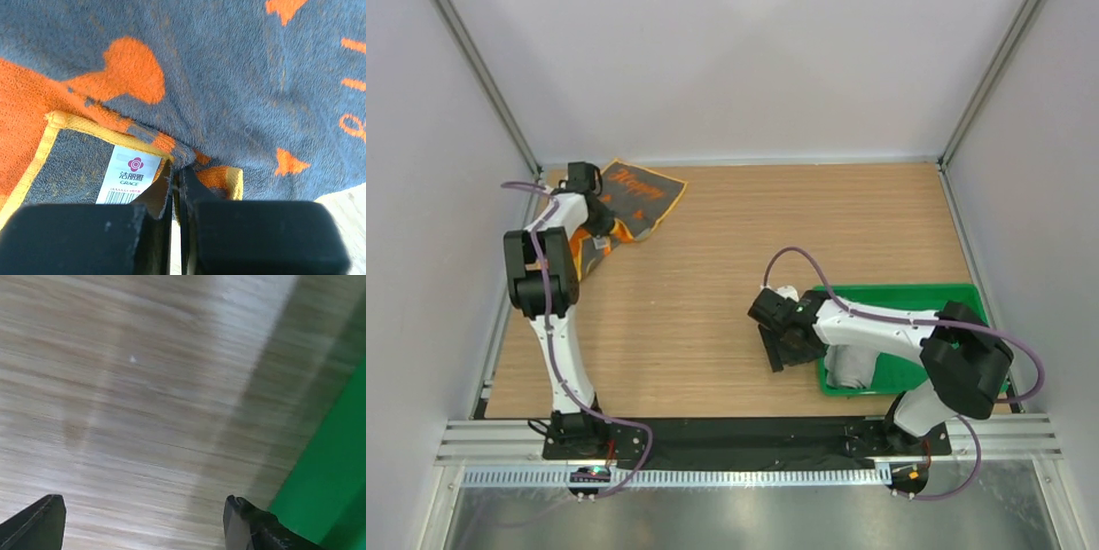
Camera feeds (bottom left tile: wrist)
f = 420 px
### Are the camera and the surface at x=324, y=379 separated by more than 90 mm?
Yes.

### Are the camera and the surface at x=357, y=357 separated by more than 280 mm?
No.

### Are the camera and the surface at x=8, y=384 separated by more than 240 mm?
No.

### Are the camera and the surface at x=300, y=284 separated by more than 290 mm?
No.

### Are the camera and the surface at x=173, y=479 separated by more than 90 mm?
Yes.

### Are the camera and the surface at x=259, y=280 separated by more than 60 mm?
Yes.

